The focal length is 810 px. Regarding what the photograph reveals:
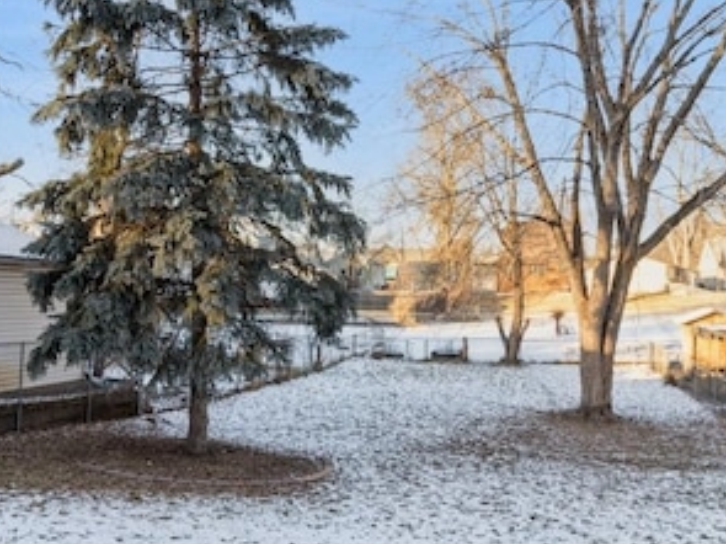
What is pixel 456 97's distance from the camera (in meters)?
15.4

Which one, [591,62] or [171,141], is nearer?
[171,141]

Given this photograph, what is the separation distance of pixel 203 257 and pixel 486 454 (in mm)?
4864

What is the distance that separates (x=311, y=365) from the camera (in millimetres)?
23377

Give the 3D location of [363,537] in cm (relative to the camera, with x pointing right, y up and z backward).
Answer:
(-1, -222, -667)

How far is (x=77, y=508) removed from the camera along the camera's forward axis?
7.10 meters

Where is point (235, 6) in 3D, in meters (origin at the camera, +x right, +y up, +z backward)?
(-1.40, 2.86, -8.92)

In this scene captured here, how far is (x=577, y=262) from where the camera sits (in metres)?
14.6

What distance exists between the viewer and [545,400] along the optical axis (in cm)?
1748

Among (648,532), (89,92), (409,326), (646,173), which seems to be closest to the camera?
(648,532)

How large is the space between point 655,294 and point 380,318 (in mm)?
21457

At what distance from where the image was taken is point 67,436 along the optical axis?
1100cm

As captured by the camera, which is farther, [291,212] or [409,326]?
[409,326]

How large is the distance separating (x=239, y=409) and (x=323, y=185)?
21.3ft

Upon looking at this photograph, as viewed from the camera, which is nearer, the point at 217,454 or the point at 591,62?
the point at 217,454

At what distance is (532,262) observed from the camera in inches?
1180

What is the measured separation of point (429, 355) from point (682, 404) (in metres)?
11.9

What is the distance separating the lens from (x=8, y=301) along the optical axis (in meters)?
14.4

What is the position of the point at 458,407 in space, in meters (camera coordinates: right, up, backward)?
(1.86, -2.67, -15.93)

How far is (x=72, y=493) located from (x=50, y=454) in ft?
7.26

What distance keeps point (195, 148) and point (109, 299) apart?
189cm

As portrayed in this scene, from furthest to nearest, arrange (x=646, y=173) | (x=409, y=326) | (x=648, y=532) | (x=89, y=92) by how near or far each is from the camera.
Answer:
(x=409, y=326)
(x=646, y=173)
(x=89, y=92)
(x=648, y=532)

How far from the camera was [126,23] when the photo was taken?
8.71 meters
